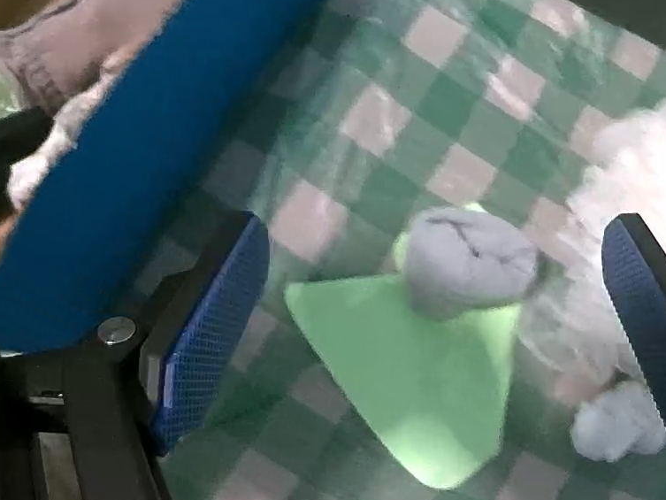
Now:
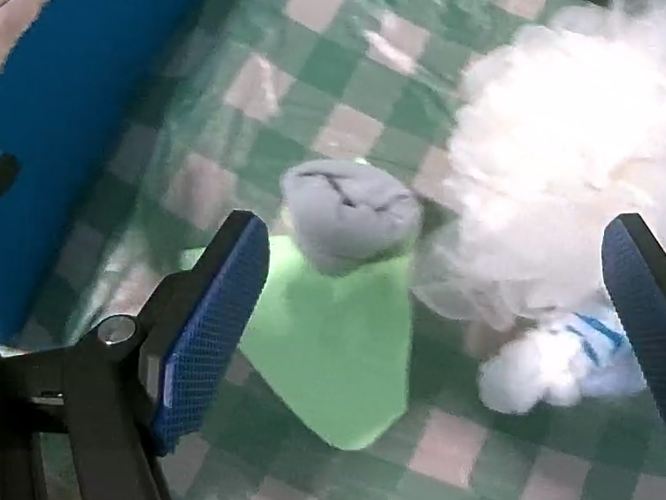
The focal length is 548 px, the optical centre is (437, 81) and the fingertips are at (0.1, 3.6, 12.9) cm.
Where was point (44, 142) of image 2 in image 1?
[145, 151]
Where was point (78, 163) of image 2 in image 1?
[172, 176]
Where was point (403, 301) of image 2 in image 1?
[507, 348]
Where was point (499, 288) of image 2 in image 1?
[601, 341]
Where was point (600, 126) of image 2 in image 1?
out of view
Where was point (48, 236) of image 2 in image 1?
[131, 248]
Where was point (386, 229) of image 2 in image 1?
[510, 281]
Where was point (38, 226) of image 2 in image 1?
[123, 241]
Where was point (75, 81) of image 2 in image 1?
[186, 95]
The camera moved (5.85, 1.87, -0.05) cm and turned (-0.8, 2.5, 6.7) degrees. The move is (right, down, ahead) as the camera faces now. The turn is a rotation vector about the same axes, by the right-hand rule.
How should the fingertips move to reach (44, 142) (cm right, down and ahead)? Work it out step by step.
Same point in image 1: (145, 151)
Lens distortion: too large to triangulate
Depth ≈ 22.9 cm
Right of the camera ≈ -20.4 cm
Down from the camera ≈ 3.2 cm
Offset = (right, down, depth) - fingertips = (-20.4, 3.2, 22.9) - (0.1, 3.6, 12.9) = (-20.5, -0.4, 10.0) cm
Would the fingertips close on that exact spot? no
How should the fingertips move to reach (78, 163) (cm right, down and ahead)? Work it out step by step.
Same point in image 1: (172, 176)
Lens distortion: too large to triangulate
Depth ≈ 26.2 cm
Right of the camera ≈ -20.6 cm
Down from the camera ≈ 4.7 cm
Offset = (right, down, depth) - fingertips = (-20.6, 4.7, 26.2) - (0.1, 3.6, 12.9) = (-20.7, 1.1, 13.3) cm
Would the fingertips close on that exact spot? no
